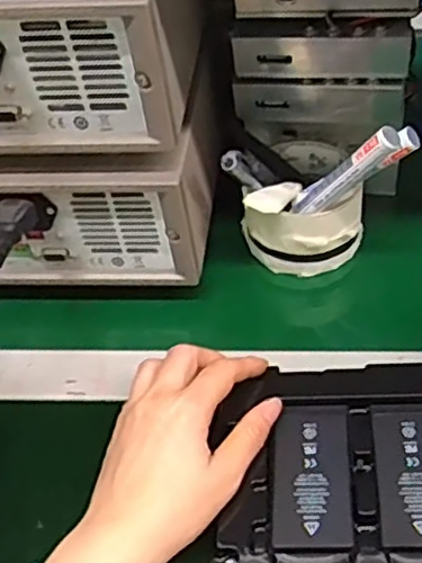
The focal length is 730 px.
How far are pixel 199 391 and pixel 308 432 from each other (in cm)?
7.0

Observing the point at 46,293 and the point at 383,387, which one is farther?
the point at 46,293

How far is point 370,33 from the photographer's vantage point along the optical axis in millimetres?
486

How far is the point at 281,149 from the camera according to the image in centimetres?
53.8

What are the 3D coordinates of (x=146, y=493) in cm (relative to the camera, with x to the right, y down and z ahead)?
(-3.1, 10.4, 35.6)

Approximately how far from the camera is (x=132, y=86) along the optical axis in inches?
15.85

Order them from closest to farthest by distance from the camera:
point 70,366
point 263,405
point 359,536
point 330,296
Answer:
point 359,536
point 263,405
point 70,366
point 330,296

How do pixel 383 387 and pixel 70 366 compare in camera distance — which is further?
pixel 70 366

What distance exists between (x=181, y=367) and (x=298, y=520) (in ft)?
0.350

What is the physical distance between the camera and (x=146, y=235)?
1.571 ft

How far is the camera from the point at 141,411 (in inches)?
15.37

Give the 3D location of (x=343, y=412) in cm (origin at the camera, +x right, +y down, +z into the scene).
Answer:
(7.8, 7.7, 42.0)

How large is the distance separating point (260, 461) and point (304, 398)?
0.169 feet

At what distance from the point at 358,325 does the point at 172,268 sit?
0.190 metres

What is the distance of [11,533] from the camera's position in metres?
0.408

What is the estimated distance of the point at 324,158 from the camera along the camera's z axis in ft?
1.750

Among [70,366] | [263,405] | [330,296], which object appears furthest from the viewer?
[330,296]

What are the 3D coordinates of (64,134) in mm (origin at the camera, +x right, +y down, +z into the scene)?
(-82, -82, 431)

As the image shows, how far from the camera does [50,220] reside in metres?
0.471

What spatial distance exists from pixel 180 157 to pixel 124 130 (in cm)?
3.8

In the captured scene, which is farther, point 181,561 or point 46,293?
point 46,293

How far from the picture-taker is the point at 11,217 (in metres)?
0.449

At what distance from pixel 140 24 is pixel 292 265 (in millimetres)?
203
